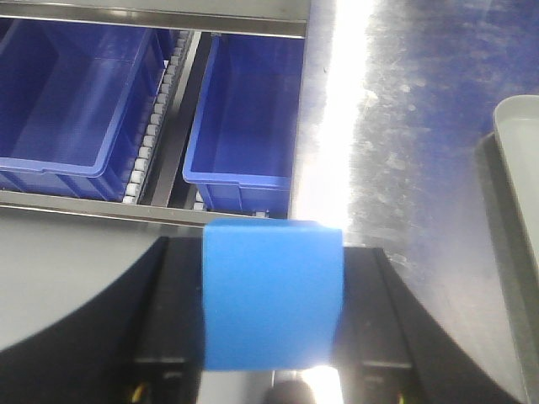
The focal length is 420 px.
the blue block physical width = 3.2 cm
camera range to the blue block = 9.6 cm
